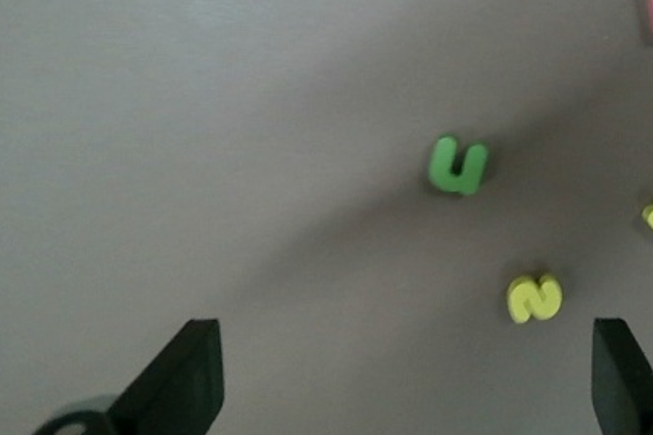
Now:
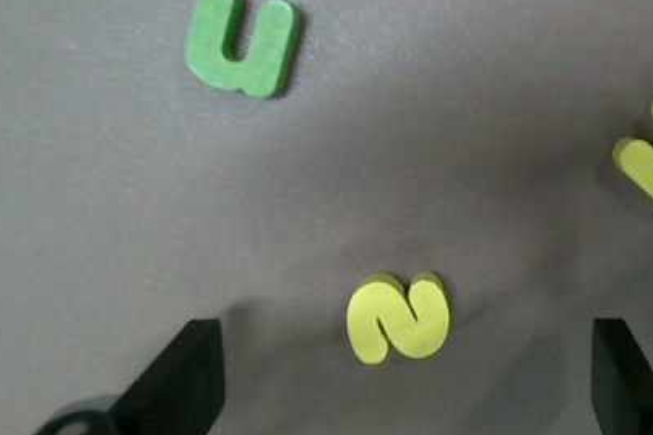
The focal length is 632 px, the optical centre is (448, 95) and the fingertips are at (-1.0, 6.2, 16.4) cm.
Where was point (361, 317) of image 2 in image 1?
[516, 300]
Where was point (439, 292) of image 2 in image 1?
[556, 287]
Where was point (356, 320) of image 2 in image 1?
[513, 301]
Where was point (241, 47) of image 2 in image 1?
[454, 166]
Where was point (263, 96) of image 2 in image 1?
[470, 194]
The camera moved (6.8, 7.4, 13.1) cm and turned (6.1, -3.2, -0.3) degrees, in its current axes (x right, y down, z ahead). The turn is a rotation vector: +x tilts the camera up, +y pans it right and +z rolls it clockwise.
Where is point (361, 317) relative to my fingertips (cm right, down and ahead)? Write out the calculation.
In image 1: (516, 300)
Lens distortion: small
Without the rotation = (516, 300) rotated by (-6.1, 3.2, 0.3) degrees = (554, 380)
Parallax in x = 554 - 361 = 193 px
Pixels from centre = 554 - 448 = 106 px
Depth = (focal length * move right - pixels from centre * move ahead) / parallax = (632 * 6.8 - 106 * 13.1) / 193 = (4297.6 - 1388.6) / 193 = 2909 / 193 = 15.1 cm
Right of the camera = (x - centre x) * depth / focal length = (361 - 448) * 15.1 / 632 = -2.1 cm
Down from the camera = (y - centre y) * depth / focal length = (317 - 95) * 15.1 / 632 = 5.3 cm
From the fingertips = (right, down, depth) - fingertips = (-2.1, 5.3, 15.1) - (-1.0, 6.2, 16.4) = (-1.1, -0.9, -1.3) cm
Is that point where the fingertips would close? maybe
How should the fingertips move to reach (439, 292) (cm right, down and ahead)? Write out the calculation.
In image 1: (556, 287)
Lens distortion: small
Without the rotation = (556, 287) rotated by (-6.1, 3.2, 0.3) degrees = (597, 367)
Parallax in x = 597 - 439 = 158 px
Pixels from centre = 597 - 448 = 149 px
Depth = (focal length * move right - pixels from centre * move ahead) / parallax = (632 * 6.8 - 149 * 13.1) / 158 = (4297.6 - 1951.9) / 158 = 2345.7 / 158 = 14.8 cm
Right of the camera = (x - centre x) * depth / focal length = (439 - 448) * 14.8 / 632 = -0.2 cm
Down from the camera = (y - centre y) * depth / focal length = (292 - 95) * 14.8 / 632 = 4.6 cm
From the fingertips = (right, down, depth) - fingertips = (-0.2, 4.6, 14.8) - (-1.0, 6.2, 16.4) = (0.8, -1.6, -1.6) cm
Is that point where the fingertips would close? maybe
